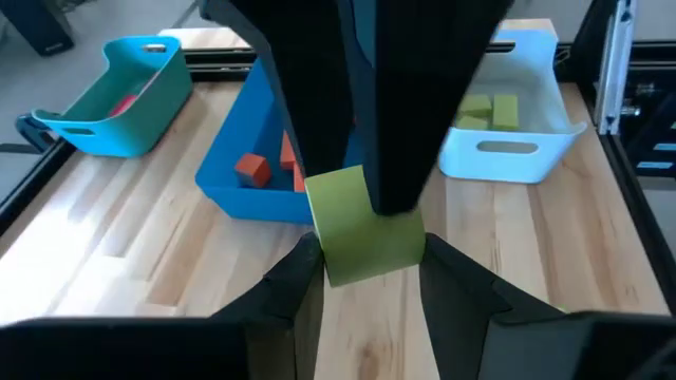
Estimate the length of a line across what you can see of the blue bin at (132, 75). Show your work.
Real span ≈ 20.1 cm
Opposite edges: (75, 145), (180, 49)
Apparent span = √((180 - 75)² + (145 - 49)²) = 142 px
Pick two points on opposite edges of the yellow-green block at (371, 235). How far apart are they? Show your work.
Real span ≈ 3.1 cm
Opposite edges: (353, 167), (382, 273)
Apparent span = √((382 - 353)² + (273 - 167)²) = 110 px
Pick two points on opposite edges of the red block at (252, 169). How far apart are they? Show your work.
Real span ≈ 4.4 cm
Opposite edges: (236, 164), (271, 176)
Apparent span = √((271 - 236)² + (176 - 164)²) = 37 px
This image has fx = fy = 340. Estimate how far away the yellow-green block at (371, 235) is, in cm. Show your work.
Distance = focal length × real span / apparent span = 340 × 3.1 / 110 = 9.6 cm
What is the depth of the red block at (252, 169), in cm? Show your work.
Distance = focal length × real span / apparent span = 340 × 4.4 / 37 = 40.4 cm
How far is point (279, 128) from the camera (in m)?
0.49
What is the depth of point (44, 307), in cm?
35.8
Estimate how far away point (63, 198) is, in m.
0.46
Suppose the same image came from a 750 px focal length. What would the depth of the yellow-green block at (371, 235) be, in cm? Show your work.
Distance = focal length × real span / apparent span = 750 × 3.1 / 110 = 21.1 cm
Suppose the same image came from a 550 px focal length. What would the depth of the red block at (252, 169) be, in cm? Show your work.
Distance = focal length × real span / apparent span = 550 × 4.4 / 37 = 65.4 cm
